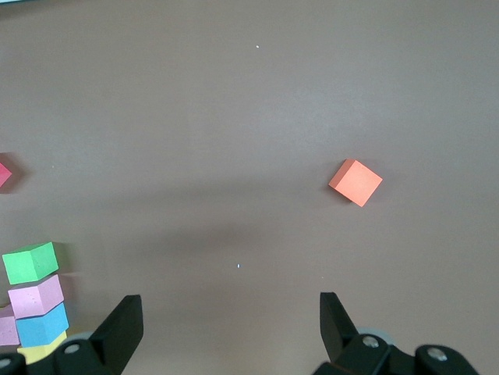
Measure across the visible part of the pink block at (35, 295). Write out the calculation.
True span ≈ 6.8 cm
Endpoints: (32, 282), (42, 315)
Span in the image = sqrt((42 - 32)^2 + (315 - 282)^2) = 34 px
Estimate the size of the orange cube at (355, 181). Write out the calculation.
True span ≈ 7.0 cm
Endpoints: (339, 170), (371, 193)
Span in the image = sqrt((371 - 339)^2 + (193 - 170)^2) = 39 px
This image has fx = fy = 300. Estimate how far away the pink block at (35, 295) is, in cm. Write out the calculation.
Distance from the camera = focal length * true span / span in the image = 300 * 6.8 / 34 = 60.0 cm
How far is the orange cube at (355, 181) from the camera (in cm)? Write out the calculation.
Distance from the camera = focal length * true span / span in the image = 300 * 7.0 / 39 = 53.8 cm
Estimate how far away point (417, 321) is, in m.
0.616
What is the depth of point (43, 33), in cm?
58.3
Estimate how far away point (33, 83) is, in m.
0.597
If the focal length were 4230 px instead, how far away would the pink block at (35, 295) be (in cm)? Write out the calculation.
Distance from the camera = focal length * true span / span in the image = 4230 * 6.8 / 34 = 846.0 cm
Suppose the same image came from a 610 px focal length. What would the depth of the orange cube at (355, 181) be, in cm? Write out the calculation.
Distance from the camera = focal length * true span / span in the image = 610 * 7.0 / 39 = 109.5 cm
